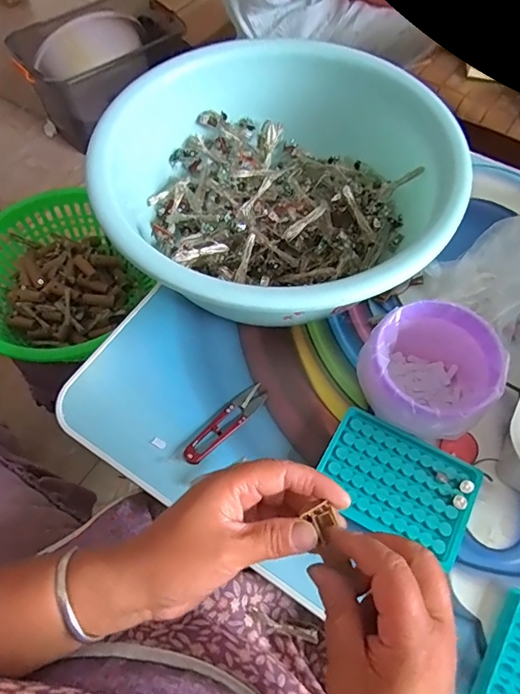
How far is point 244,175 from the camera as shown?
0.566 m

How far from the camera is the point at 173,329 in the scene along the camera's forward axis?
51.8 centimetres

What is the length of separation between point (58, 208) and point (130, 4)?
2.750 feet

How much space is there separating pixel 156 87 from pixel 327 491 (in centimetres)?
46.0

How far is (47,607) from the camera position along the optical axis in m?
0.275

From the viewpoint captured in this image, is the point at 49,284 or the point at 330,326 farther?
the point at 49,284

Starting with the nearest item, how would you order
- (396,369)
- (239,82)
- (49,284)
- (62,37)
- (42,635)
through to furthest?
(42,635), (396,369), (239,82), (49,284), (62,37)

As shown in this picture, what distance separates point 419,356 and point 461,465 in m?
0.114

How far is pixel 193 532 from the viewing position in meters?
0.275

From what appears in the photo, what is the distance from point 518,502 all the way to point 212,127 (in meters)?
0.527

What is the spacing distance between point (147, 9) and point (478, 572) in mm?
1517

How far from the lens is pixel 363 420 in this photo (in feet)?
1.466

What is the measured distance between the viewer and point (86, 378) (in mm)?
489

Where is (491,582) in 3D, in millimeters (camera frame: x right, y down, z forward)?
(196, 200, 401)

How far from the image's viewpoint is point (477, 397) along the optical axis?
1.291ft

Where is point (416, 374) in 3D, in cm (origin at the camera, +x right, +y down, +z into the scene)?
(15.8, 2.8, 48.1)

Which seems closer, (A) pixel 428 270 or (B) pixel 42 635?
(B) pixel 42 635

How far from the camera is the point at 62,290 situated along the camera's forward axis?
767mm

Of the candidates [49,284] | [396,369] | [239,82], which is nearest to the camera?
[396,369]

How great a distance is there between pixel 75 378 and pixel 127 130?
26.6 cm

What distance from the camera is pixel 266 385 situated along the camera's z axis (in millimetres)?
486

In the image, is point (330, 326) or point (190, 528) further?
point (330, 326)

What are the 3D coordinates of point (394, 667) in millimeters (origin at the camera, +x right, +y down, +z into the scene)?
(67, 158, 234)
